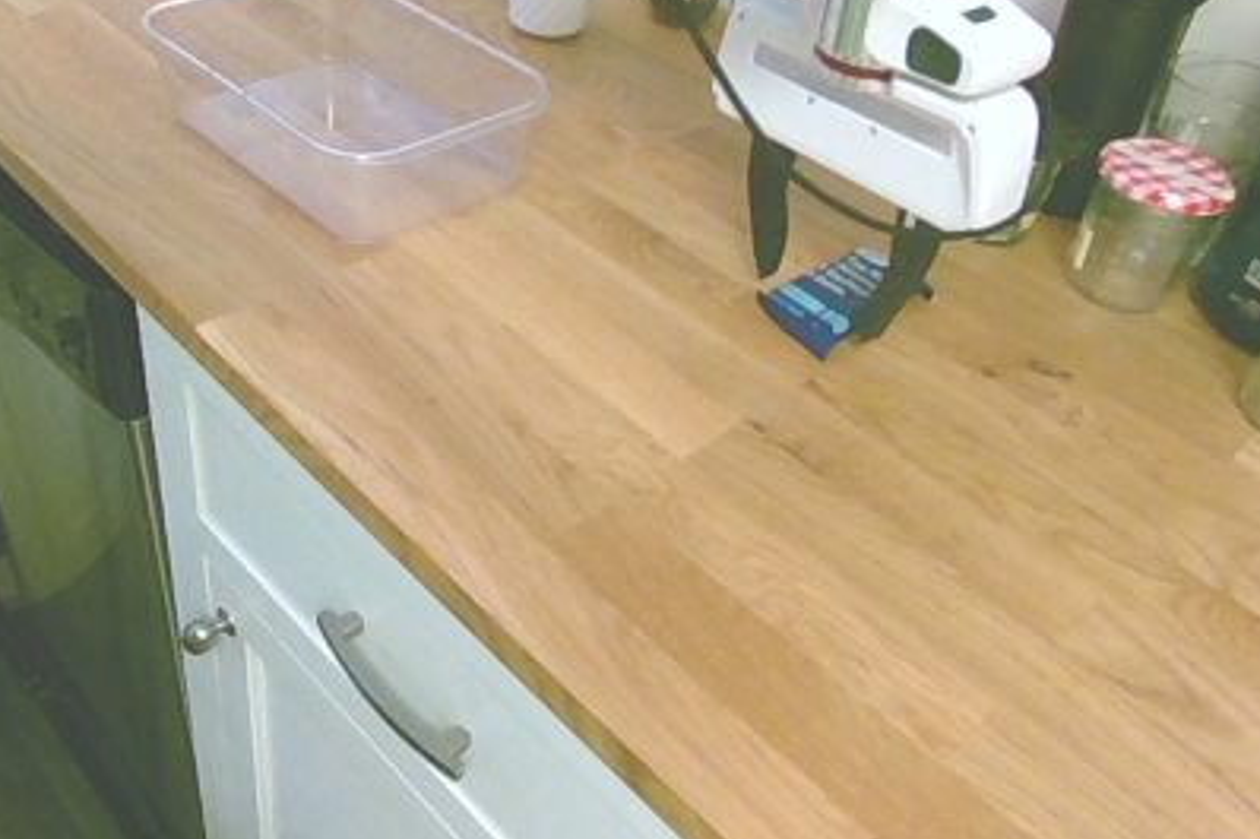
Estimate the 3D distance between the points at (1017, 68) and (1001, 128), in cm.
2.9
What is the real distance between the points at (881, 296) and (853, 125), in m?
0.100
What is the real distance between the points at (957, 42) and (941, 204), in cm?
8.7
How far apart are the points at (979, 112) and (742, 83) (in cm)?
16.5
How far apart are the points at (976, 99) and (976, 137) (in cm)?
1.9
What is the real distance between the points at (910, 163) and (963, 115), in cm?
5.0
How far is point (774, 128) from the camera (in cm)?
71.4
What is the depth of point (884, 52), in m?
0.611
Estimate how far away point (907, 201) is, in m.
0.653
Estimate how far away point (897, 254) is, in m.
0.679
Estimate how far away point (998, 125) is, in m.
0.599
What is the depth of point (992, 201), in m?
0.617
